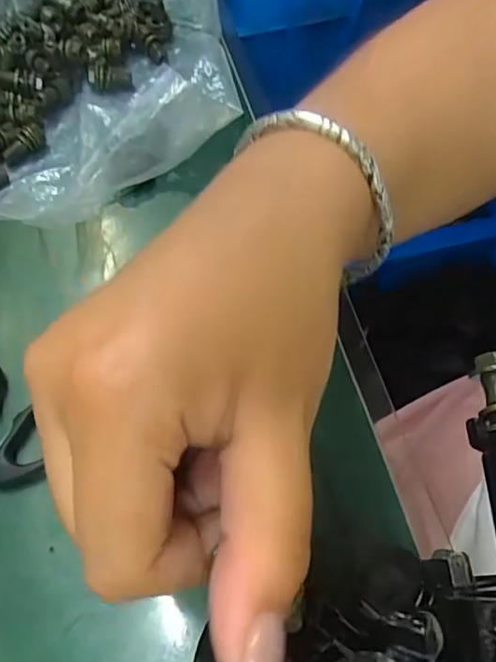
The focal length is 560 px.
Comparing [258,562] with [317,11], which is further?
[317,11]

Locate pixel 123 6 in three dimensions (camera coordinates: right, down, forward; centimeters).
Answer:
(-9.0, -23.3, 41.5)

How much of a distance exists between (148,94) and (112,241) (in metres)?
0.088

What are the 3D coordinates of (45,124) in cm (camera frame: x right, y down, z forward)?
(-13.4, -13.5, 37.0)

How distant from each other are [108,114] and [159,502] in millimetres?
322

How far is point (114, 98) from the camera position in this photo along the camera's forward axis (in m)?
0.380

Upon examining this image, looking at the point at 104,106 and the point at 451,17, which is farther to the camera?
the point at 104,106

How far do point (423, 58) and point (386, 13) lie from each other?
383mm

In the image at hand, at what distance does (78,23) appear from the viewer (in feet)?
1.320

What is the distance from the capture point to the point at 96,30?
15.66 inches

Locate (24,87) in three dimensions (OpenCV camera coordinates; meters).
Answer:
(-0.144, -0.156, 0.364)

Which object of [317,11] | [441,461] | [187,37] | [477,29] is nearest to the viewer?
[477,29]

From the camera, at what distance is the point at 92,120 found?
14.54 inches

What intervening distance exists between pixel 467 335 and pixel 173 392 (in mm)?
861

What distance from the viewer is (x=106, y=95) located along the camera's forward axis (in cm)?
38.0

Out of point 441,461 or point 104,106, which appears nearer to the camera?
point 441,461

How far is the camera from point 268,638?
107mm

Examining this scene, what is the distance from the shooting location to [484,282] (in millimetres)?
839

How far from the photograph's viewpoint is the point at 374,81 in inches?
9.96

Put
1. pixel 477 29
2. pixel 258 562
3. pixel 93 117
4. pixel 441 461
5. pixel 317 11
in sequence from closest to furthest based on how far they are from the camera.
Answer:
pixel 258 562, pixel 477 29, pixel 441 461, pixel 93 117, pixel 317 11

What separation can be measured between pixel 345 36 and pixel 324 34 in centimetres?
2.4

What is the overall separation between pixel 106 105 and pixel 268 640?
357 mm

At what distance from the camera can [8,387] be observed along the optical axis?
0.911 feet
